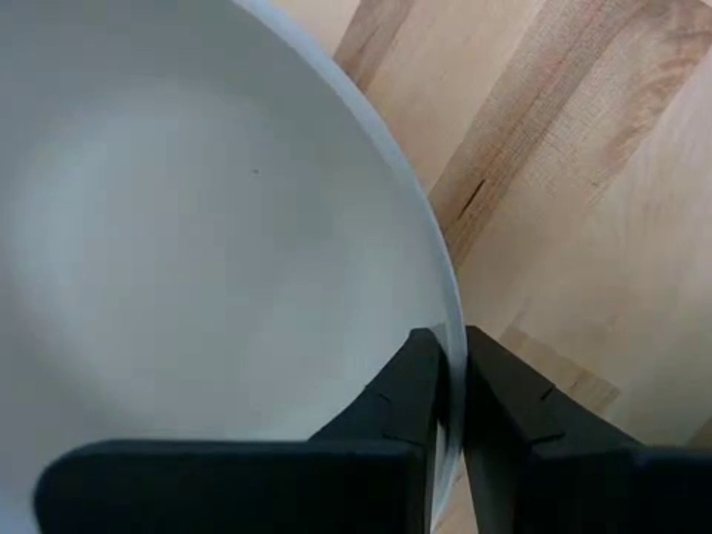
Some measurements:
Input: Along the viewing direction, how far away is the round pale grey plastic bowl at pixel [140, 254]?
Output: Roughly 6.3 in.
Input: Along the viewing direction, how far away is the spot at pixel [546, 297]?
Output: Roughly 5.7 in.
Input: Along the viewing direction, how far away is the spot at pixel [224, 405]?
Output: Roughly 6.6 in.
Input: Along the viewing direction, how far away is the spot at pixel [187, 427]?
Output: Roughly 6.8 in.
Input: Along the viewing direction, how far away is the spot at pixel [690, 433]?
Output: Roughly 5.9 in.
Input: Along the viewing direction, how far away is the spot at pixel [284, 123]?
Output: Roughly 5.3 in.
